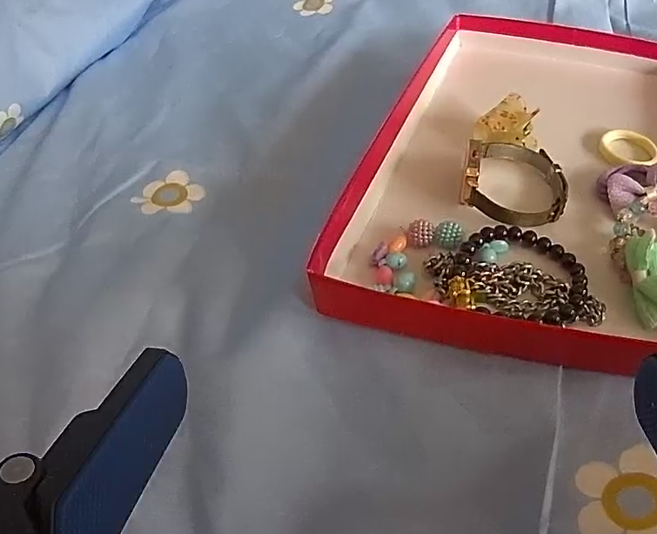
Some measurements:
From this vantage point, how far off is the spot at (x=521, y=172)?
Answer: That's 28.5 cm.
Find a gold watch. Give the pixel, then the depth in centimeters.
Answer: (x=512, y=185), 27.8 cm
How far from the blue bed at (x=260, y=115) is the spot at (x=152, y=97)?
Answer: I'd say 12.8 cm.
Guess how far the spot at (x=215, y=383) is from the lens.
Answer: Depth: 23.7 cm.
